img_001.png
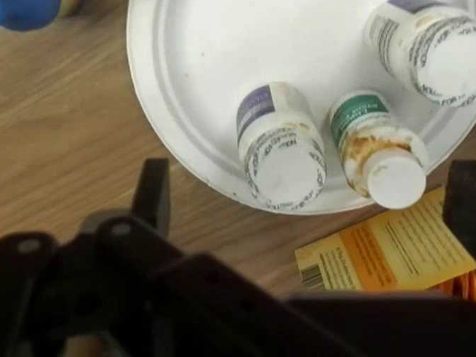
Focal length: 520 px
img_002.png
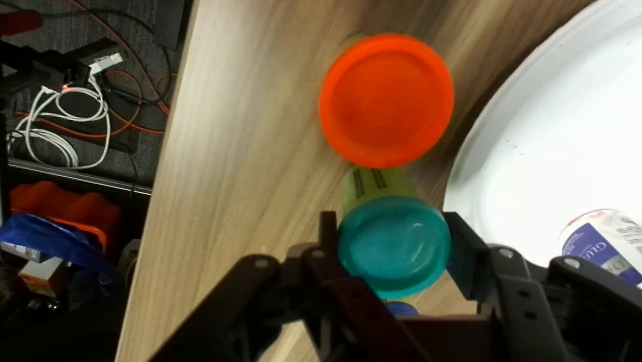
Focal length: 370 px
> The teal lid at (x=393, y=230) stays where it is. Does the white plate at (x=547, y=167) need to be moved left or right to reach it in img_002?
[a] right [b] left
[b] left
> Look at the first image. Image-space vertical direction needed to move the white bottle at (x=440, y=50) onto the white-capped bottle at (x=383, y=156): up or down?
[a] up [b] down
[b] down
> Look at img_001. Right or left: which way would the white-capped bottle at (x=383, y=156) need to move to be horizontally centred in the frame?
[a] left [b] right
[a] left
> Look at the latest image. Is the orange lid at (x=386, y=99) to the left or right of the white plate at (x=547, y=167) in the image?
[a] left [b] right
[a] left
